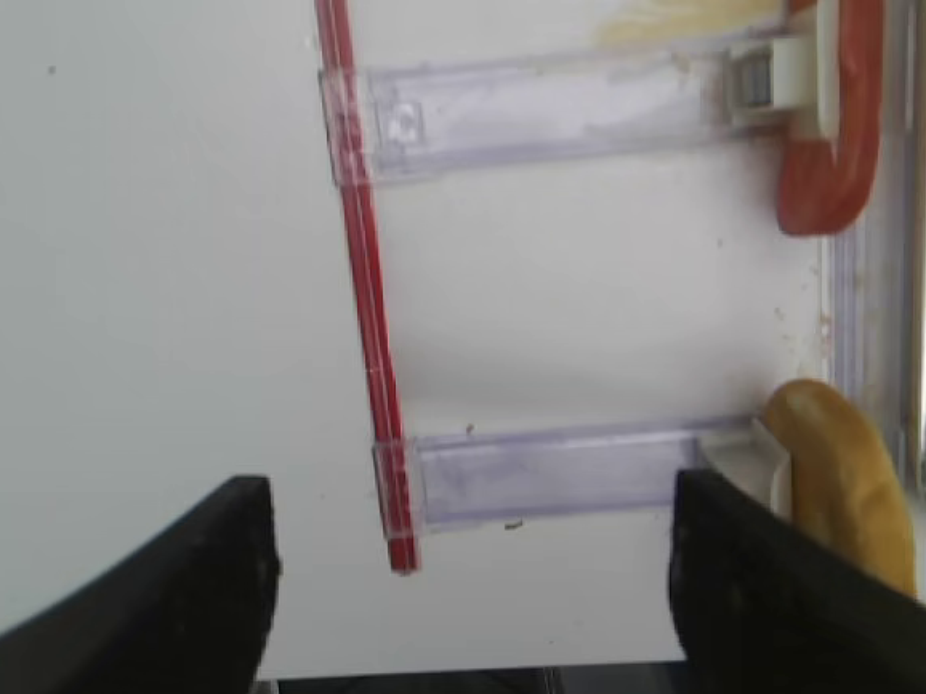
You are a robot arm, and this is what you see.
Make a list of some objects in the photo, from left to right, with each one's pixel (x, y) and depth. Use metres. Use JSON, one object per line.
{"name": "clear plastic strip", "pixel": [396, 124], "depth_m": 0.271}
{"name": "clear plastic strip", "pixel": [457, 483], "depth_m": 0.302}
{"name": "red curved object", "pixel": [825, 186], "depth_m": 0.225}
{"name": "clear plastic strip", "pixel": [870, 279], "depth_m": 0.274}

